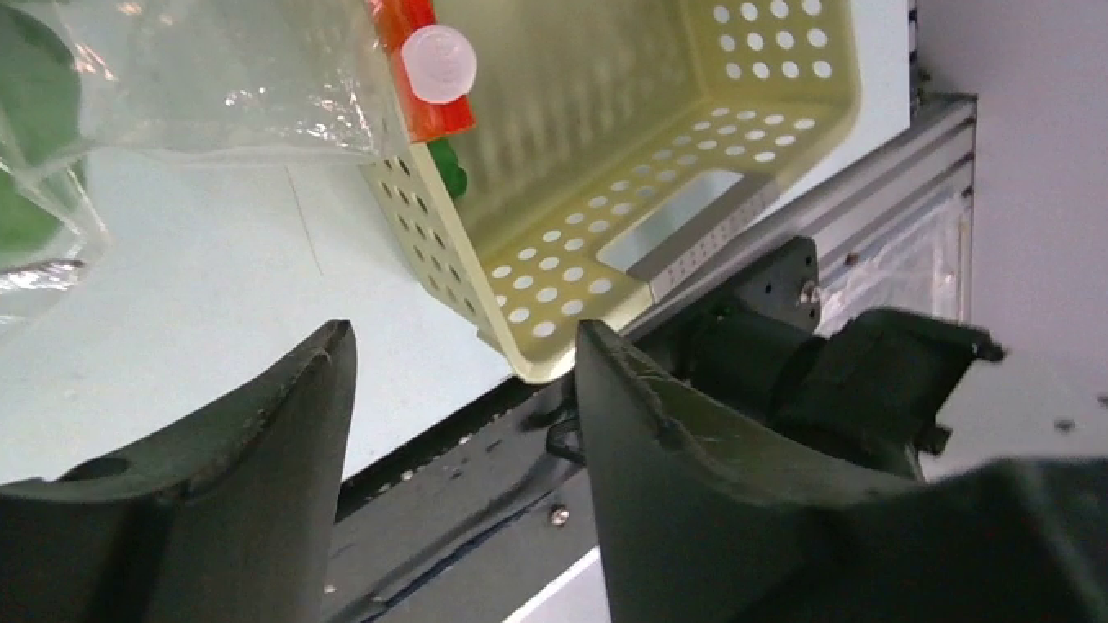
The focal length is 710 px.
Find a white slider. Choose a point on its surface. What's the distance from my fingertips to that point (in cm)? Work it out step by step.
Where the fingertips would meet: at (463, 343), depth ≈ 14.9 cm
White slider: at (438, 64), depth ≈ 14.5 cm
Forward = object depth − fingertip depth = 14.5 − 14.9 = -0.4 cm
Right of the fingertips ≈ -0.5 cm
Down from the fingertips ≈ -5.8 cm
Total distance = √(forward² + right² + down²) = √((-0.4)² + (-0.5)² + (-5.8)²) = 5.8 cm
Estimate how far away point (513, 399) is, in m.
0.358
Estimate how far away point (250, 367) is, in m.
0.282
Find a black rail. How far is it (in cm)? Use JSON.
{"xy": [468, 522], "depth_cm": 35.5}
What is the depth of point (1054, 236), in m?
0.537
